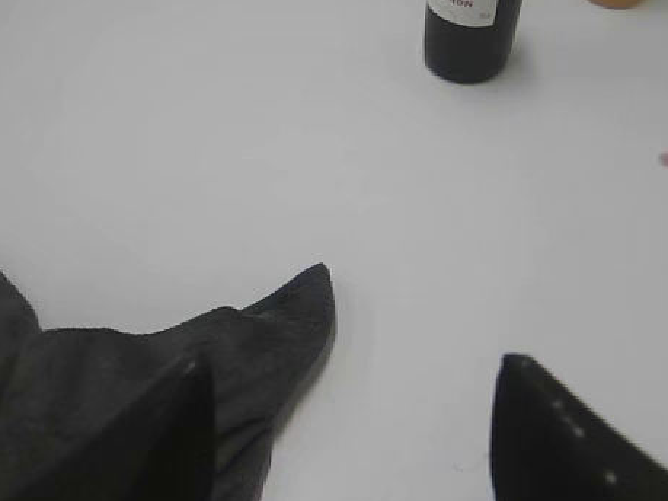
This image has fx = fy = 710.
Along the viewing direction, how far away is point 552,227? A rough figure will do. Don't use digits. thirty-nine centimetres
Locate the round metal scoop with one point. no round metal scoop in view
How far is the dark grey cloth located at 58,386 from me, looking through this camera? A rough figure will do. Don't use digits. thirty centimetres
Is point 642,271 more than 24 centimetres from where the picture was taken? yes
